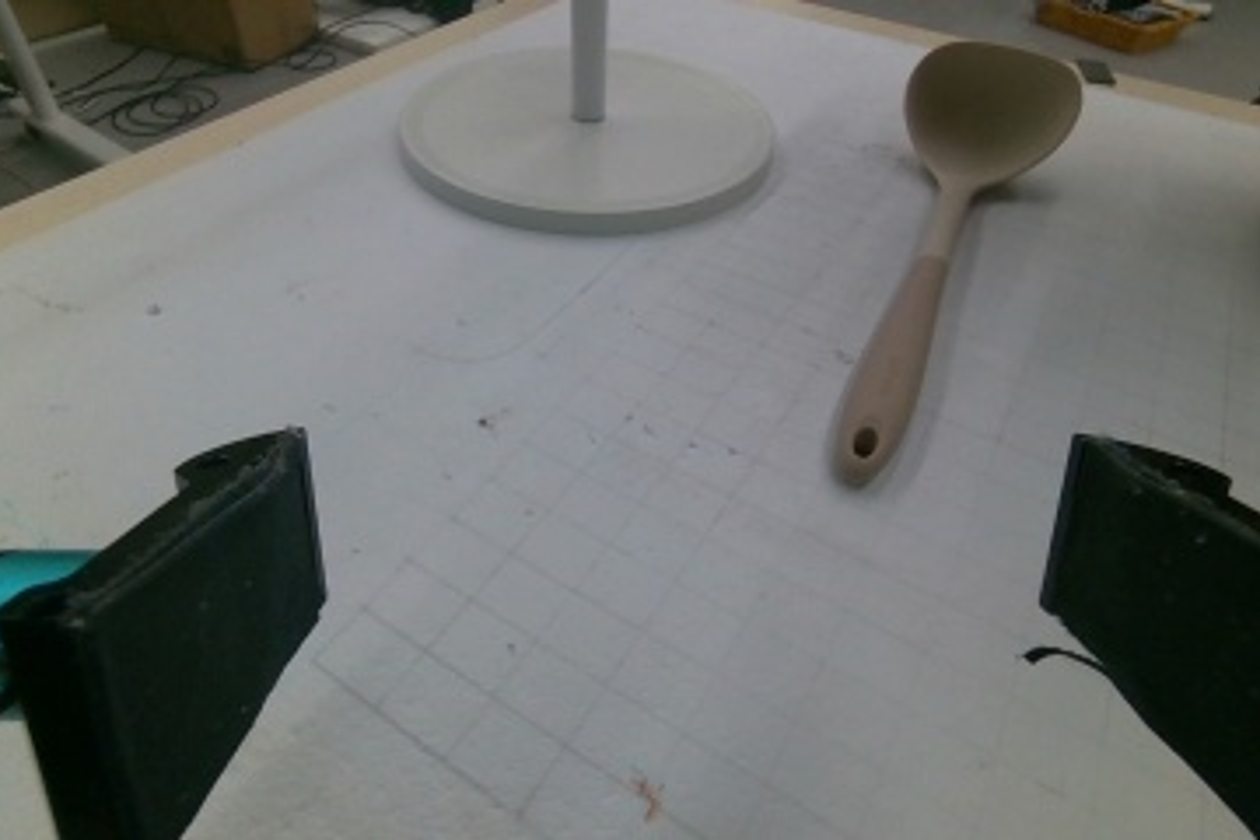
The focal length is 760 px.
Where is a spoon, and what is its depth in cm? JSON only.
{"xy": [988, 96], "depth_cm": 40.8}
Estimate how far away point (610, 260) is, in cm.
35.5
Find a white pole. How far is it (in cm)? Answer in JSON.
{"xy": [586, 71], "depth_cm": 40.7}
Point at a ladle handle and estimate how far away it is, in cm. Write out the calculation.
Location: (880, 393)
Edges: (862, 359), (922, 379)
Apparent size = √((922 − 862)² + (379 − 359)²) = 63 px
True size ≈ 2.3 cm
Distance = focal length × true size / apparent size = 760 × 2.3 / 63 = 27.7 cm
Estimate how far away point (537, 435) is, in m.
0.269
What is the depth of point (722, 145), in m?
0.418
